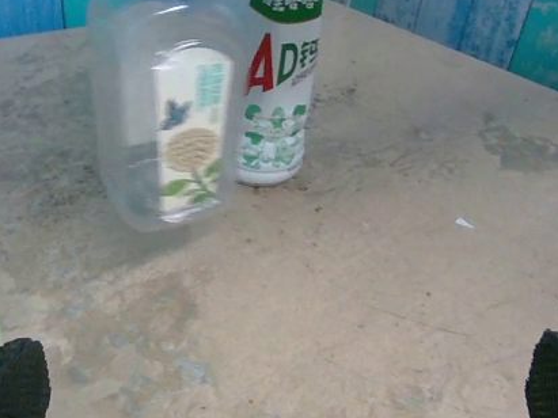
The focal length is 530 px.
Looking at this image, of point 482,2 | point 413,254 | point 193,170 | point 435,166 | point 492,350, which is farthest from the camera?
point 482,2

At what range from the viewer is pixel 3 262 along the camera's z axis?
11.75 inches

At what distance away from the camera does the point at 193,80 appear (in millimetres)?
211

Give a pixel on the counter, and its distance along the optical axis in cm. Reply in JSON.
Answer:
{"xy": [417, 262], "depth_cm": 34.3}

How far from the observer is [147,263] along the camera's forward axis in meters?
0.312

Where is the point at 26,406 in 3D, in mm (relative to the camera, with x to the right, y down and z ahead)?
(-43, 33, 91)

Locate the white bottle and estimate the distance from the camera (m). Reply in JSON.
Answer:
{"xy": [281, 44], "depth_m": 0.320}

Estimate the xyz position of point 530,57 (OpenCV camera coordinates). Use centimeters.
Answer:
(33.7, -20.3, 69.4)

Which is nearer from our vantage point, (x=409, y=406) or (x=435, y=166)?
(x=409, y=406)

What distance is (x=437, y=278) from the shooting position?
332 millimetres

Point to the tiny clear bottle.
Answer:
[166,86]

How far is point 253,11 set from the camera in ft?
1.025

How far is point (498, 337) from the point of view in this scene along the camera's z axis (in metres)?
0.300

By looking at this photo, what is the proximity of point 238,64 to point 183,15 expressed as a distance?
3.3cm

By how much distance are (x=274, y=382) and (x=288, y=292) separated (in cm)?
6.0

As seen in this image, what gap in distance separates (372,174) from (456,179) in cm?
7.1

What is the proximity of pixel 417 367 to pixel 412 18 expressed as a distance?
66.2cm

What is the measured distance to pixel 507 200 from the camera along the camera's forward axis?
41.6cm

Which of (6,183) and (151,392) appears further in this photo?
(6,183)

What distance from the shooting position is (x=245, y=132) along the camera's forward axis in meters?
0.360
